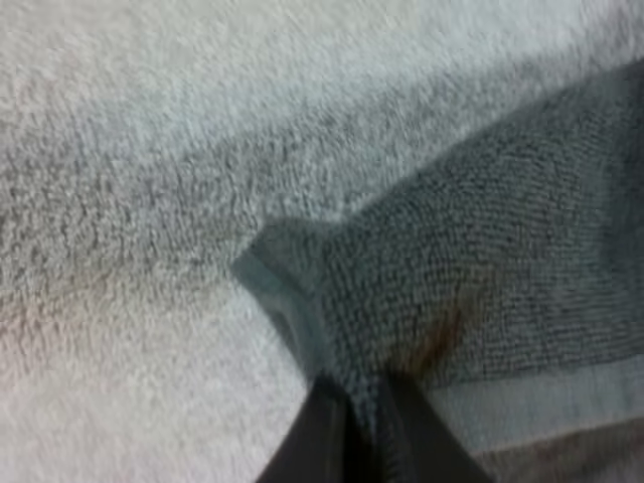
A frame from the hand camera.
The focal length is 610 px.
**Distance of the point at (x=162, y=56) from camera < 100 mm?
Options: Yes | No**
No

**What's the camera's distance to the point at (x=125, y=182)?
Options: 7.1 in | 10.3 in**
7.1 in

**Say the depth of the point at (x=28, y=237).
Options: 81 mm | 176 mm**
176 mm

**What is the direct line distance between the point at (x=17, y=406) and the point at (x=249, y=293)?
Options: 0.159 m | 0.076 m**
0.076 m

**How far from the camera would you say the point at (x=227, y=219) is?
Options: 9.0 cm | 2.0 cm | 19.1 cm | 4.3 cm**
19.1 cm

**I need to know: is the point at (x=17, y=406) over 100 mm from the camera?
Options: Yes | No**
Yes

